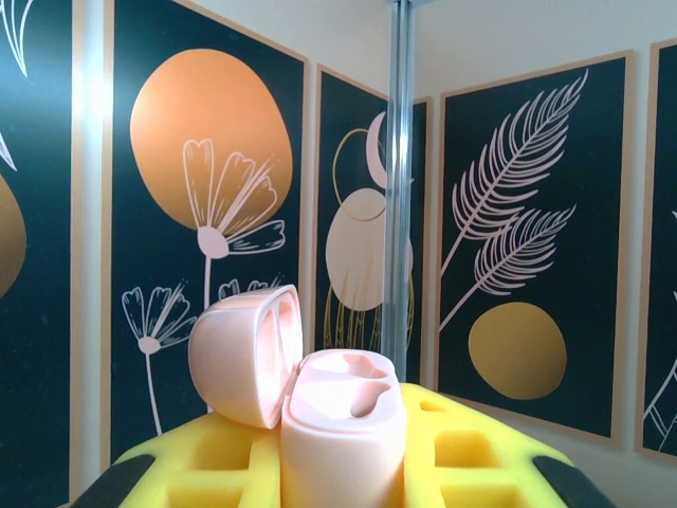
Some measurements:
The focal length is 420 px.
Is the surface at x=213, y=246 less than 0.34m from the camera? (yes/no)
no
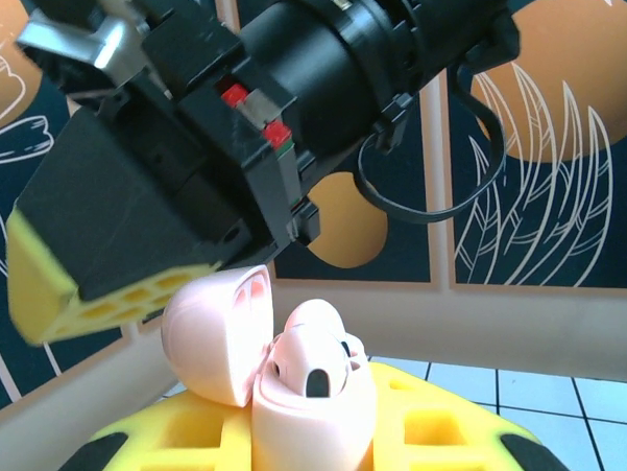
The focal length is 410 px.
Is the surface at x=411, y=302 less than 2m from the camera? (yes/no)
yes
